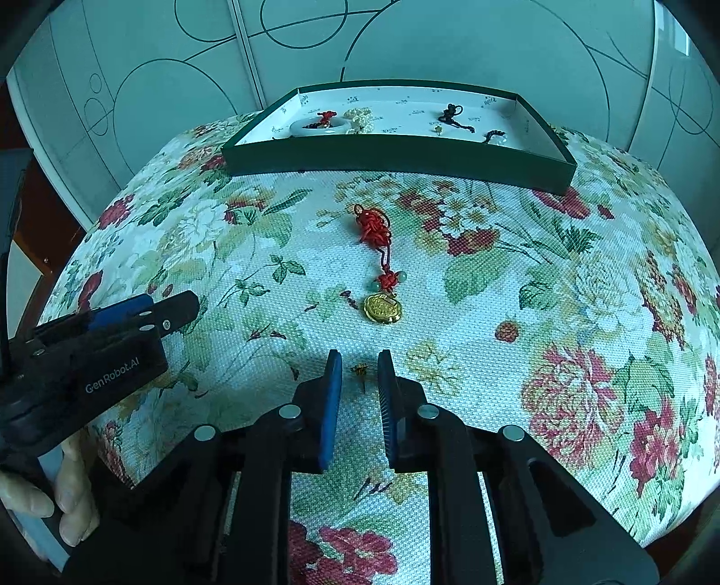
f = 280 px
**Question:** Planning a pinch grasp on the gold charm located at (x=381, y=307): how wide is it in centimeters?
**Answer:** To fit around the gold charm located at (x=381, y=307), the fingers should spread 2.0 centimeters.

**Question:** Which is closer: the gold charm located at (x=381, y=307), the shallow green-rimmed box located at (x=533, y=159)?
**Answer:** Of the gold charm located at (x=381, y=307) and the shallow green-rimmed box located at (x=533, y=159), the one in front from the camera's view is the gold charm.

